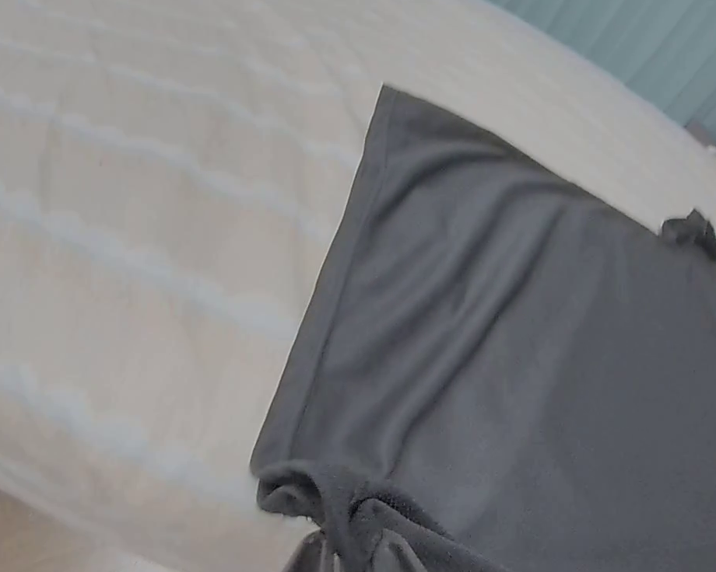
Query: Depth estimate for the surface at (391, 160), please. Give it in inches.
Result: Depth: 11.9 inches.
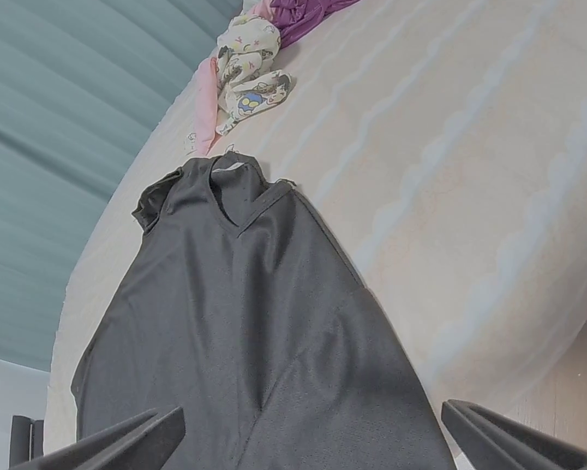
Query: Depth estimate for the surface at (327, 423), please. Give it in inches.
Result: Depth: 5.5 inches.
